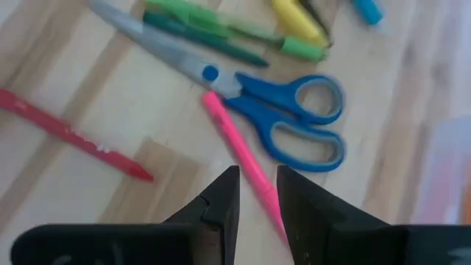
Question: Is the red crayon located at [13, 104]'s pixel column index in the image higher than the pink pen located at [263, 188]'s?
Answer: No

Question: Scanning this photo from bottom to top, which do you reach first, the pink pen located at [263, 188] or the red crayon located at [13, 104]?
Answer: The pink pen

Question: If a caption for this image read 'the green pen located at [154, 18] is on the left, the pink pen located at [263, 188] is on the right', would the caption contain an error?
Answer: No

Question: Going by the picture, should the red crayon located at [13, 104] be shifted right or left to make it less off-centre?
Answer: Right

